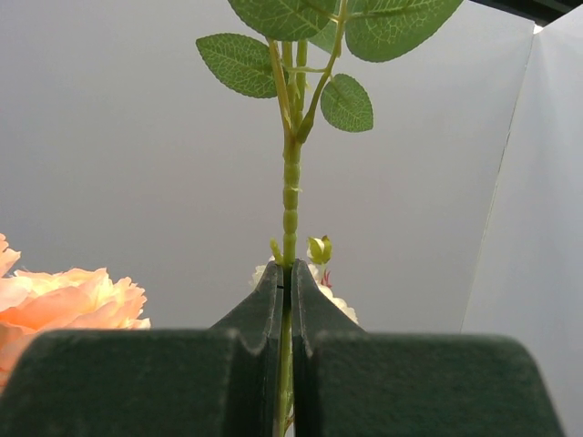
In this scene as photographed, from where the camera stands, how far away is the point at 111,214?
19.39 inches

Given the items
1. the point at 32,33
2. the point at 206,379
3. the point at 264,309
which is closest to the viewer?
the point at 206,379

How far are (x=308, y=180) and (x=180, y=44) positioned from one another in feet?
0.840

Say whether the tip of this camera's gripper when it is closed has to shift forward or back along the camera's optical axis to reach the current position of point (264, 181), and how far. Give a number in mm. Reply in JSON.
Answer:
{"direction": "forward", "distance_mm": 369}

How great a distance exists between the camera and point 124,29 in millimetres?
468

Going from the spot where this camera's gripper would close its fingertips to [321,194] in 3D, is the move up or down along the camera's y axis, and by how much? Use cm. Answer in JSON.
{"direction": "up", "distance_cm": 6.1}

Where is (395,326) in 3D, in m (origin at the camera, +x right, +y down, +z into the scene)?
(0.163, 0.163, 0.560)

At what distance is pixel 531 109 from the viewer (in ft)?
1.766

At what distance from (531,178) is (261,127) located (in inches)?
15.62

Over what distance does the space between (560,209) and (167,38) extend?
0.567m

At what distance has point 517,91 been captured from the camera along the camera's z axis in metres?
0.566

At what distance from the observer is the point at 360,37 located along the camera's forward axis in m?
0.120

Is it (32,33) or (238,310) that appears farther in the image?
(32,33)

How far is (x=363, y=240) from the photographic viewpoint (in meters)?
0.546

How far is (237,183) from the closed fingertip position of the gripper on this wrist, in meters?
0.379

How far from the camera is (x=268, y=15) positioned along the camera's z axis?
109 millimetres

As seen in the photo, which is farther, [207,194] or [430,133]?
[430,133]

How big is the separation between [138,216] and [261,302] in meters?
0.451

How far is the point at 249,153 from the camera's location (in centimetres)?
51.1

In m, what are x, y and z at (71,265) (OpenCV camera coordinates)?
(-0.304, 0.059, 0.489)

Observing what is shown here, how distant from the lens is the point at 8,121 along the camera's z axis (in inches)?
18.22

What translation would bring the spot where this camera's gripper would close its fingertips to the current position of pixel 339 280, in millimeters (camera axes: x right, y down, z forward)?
(73, 69, 395)

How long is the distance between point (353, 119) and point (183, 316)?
0.449 metres

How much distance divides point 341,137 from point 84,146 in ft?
1.173

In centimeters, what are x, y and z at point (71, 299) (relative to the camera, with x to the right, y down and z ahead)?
(-8.2, 2.9, 13.2)

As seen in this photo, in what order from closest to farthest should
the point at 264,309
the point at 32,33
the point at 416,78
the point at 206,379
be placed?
the point at 206,379, the point at 264,309, the point at 32,33, the point at 416,78

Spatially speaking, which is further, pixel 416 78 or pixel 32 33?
pixel 416 78
